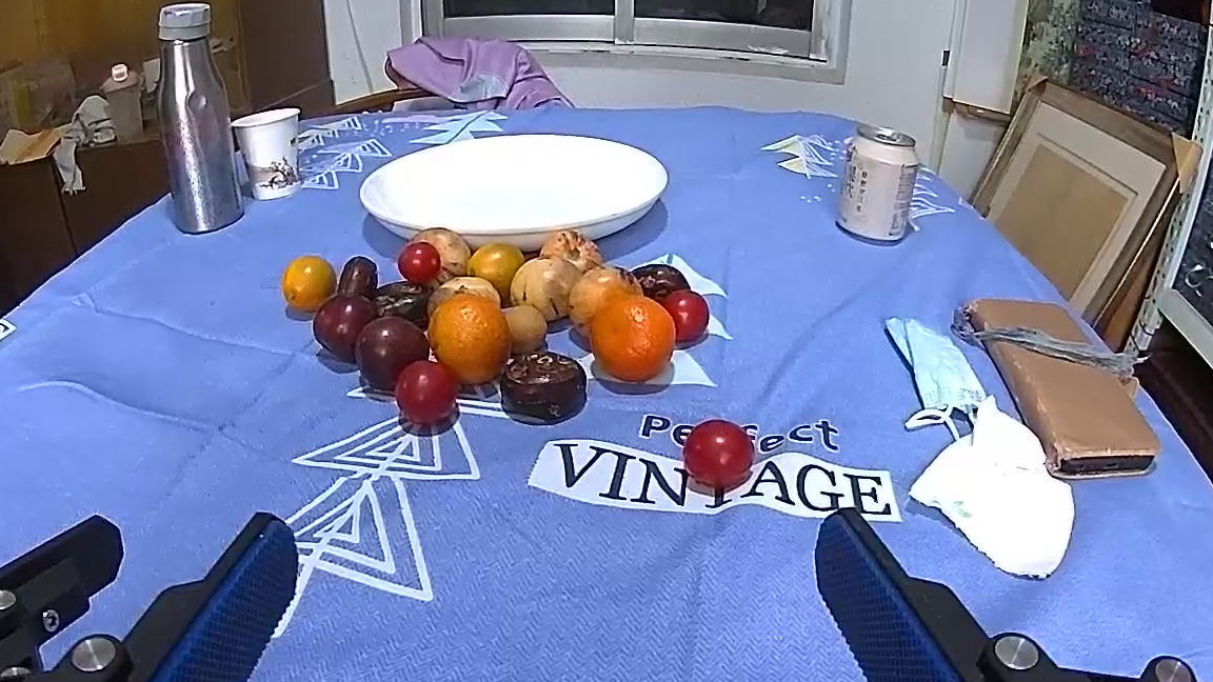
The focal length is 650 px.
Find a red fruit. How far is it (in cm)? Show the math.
Position in the image: (715, 450)
Edge pixels: (686, 441), (751, 467)
Span in pixels = √((751 - 686)² + (467 - 441)²) = 70 px
Physical span ≈ 3.1 cm
Depth = focal length × physical span / span in pixels = 650 × 3.1 / 70 = 28.8 cm
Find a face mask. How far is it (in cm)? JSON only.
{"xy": [943, 379], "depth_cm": 32.2}
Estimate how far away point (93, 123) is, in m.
1.24
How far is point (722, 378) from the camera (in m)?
0.35
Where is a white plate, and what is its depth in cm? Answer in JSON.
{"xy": [516, 188], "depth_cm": 58.8}
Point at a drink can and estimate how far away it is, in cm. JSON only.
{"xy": [873, 207], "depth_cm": 49.5}
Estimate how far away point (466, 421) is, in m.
0.33
